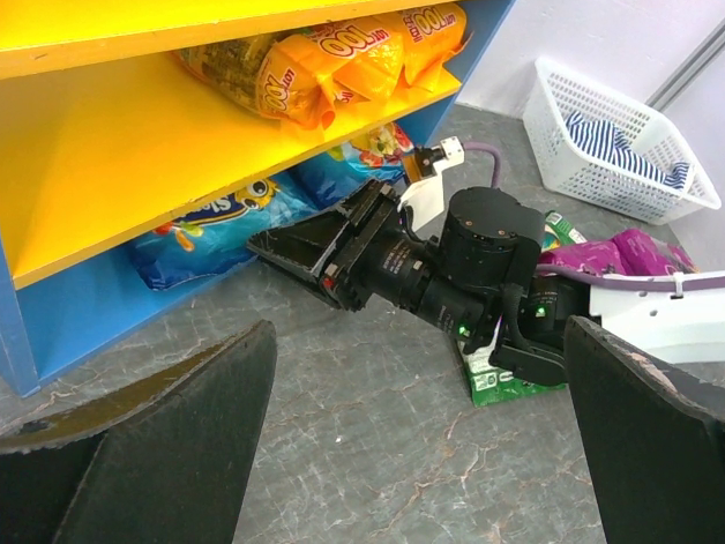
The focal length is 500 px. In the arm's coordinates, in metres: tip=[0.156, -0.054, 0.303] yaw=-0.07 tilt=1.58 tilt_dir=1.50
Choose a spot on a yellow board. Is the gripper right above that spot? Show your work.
Yellow board: at (116, 144)
Spot straight below the gripper: (243, 535)
Offset right in the picture ≈ -0.150 m
Offset up in the picture ≈ 0.194 m
Picture right, in the arm's axes = (cos(yaw), sin(yaw)) = (cos(-0.07), sin(-0.07)) = (0.998, -0.070)
Picture up, in the arm's axes = (-sin(yaw), cos(yaw)) = (0.070, 0.998)
Move = offset right · picture right + offset up · picture up = -0.150 · (0.998, -0.070) + 0.194 · (0.070, 0.998) = (-0.136, 0.204) m
Goal = tip + move = (0.156, -0.054) + (-0.136, 0.204) = (0.020, 0.150) m
Distance to move = √((-0.136)² + 0.204²) = 0.245 m
Lined up (within 0.02 m)? 0.245 ≥ 0.02, so no
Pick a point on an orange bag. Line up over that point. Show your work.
Orange bag: at (432, 24)
Spot straight below the gripper: (243, 535)
Offset right in the picture ≈ 0.057 m
Offset up in the picture ≈ 0.433 m
Picture right, in the arm's axes = (cos(yaw), sin(yaw)) = (cos(-0.07), sin(-0.07)) = (0.998, -0.070)
Picture up, in the arm's axes = (-sin(yaw), cos(yaw)) = (0.070, 0.998)
Move = offset right · picture right + offset up · picture up = 0.057 · (0.998, -0.070) + 0.433 · (0.070, 0.998) = (0.087, 0.428) m
Goal = tip + move = (0.156, -0.054) + (0.087, 0.428) = (0.243, 0.374) m
Distance to move = √(0.087² + 0.428²) = 0.437 m
Already lined up (within 0.02 m)? 0.437 ≥ 0.02, so no
